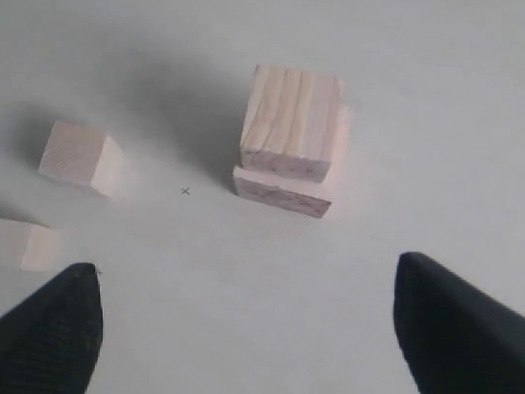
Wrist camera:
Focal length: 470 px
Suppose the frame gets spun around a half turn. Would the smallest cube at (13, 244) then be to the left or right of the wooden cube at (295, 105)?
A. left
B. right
B
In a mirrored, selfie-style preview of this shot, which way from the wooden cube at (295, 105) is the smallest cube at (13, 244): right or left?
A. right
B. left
A
